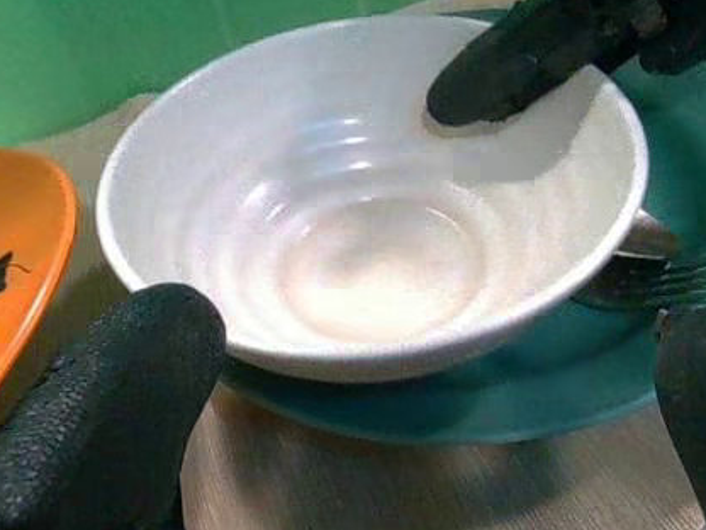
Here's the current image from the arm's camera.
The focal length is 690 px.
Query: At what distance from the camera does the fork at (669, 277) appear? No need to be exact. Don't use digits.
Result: Two hundred twelve millimetres.
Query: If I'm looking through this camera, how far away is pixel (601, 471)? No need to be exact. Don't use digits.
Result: One hundred eighty-eight millimetres.
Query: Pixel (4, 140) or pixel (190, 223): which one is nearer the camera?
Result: Pixel (190, 223).
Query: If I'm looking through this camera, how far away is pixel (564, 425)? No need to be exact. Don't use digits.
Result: One hundred fifty-six millimetres.
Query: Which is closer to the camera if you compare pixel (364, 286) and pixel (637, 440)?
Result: Pixel (637, 440).
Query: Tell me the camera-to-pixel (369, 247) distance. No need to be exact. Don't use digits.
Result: Two hundred forty-five millimetres.
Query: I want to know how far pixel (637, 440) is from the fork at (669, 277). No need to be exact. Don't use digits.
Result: Fifty-three millimetres.
